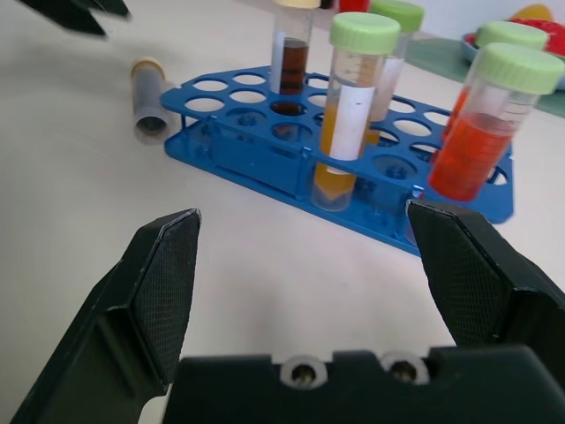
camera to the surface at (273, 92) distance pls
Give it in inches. Approximately 11.2 inches
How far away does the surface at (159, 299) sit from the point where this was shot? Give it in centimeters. Approximately 7.0 centimeters
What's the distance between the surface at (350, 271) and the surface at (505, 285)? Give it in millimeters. Approximately 143 millimeters
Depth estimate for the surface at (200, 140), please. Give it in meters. Approximately 0.284 meters
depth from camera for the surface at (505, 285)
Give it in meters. Approximately 0.062 meters
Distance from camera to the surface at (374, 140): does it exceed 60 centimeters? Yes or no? No
